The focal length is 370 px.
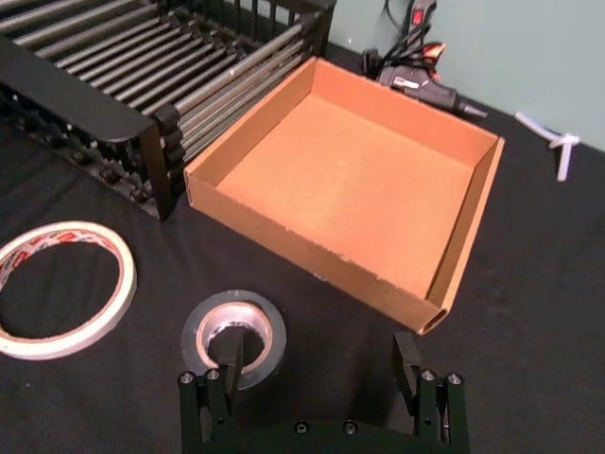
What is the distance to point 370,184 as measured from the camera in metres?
0.333

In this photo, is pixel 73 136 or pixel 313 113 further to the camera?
pixel 313 113

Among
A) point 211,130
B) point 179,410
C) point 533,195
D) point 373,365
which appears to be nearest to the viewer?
point 179,410

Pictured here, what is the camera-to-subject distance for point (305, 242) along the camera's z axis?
24.7 cm

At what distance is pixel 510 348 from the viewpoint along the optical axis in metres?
0.257

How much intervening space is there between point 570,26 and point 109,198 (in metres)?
0.442

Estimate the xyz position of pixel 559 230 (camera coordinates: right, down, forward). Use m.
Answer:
(0.228, -0.002, 0.331)

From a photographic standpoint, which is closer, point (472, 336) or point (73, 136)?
point (472, 336)

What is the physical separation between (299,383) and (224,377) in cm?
8.4

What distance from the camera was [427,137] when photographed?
368mm

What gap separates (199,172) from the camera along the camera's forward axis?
10.80 inches

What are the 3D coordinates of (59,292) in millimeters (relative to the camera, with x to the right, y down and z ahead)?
(-160, 39, 240)

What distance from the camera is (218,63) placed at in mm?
391

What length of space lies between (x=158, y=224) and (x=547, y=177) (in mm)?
371

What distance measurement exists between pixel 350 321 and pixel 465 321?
0.085m

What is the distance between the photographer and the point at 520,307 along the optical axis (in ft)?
0.912

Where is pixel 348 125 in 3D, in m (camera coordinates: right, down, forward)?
(0.044, -0.109, 0.378)

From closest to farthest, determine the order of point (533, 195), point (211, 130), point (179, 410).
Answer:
1. point (179, 410)
2. point (211, 130)
3. point (533, 195)

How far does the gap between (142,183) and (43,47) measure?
0.205m

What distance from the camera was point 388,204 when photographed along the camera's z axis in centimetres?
32.2

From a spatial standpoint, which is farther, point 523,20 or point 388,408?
point 523,20

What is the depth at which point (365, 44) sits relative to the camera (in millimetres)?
461

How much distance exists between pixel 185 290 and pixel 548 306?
10.58 inches
